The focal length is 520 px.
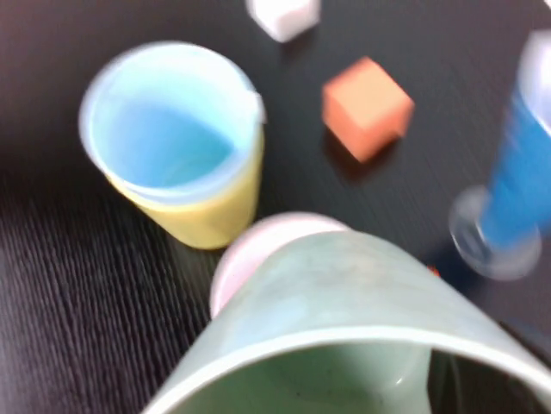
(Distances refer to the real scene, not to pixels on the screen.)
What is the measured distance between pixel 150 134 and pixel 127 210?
0.296 ft

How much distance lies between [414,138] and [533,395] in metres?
0.31

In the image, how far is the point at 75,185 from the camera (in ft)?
1.20

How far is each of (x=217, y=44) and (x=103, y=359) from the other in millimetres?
250

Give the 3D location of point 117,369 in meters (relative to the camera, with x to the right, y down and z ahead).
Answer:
(-0.090, 0.093, 0.313)

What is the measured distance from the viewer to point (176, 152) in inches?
12.35

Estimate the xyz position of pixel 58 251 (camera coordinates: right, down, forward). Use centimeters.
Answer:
(-13.8, 2.5, 34.5)

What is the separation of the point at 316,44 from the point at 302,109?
62mm

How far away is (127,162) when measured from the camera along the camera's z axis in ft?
0.87

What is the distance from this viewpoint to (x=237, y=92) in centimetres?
25.7

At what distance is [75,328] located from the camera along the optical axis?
324mm

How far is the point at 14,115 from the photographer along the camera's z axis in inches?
15.37

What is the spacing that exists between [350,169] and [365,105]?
0.06 meters

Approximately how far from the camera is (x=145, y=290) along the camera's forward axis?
33.3 centimetres

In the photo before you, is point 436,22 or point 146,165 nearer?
point 146,165

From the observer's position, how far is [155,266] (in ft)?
1.11

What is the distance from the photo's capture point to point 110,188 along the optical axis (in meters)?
0.36

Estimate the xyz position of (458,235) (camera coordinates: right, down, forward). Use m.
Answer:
(0.126, 0.015, 0.348)

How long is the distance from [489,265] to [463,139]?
94mm

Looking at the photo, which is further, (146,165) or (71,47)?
(71,47)
